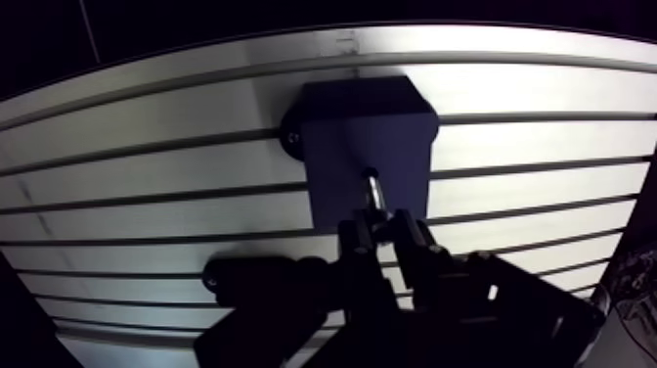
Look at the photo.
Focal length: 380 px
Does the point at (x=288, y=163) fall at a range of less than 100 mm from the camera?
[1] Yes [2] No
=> 2
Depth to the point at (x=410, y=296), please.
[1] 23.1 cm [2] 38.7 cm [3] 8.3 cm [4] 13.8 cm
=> 2
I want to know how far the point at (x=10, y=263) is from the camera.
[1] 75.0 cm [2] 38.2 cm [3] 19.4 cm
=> 2
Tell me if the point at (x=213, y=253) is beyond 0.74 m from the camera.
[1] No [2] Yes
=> 1
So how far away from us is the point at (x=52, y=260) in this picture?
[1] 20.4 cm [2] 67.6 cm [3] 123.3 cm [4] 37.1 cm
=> 4
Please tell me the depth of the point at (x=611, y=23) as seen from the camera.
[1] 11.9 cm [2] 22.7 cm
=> 2
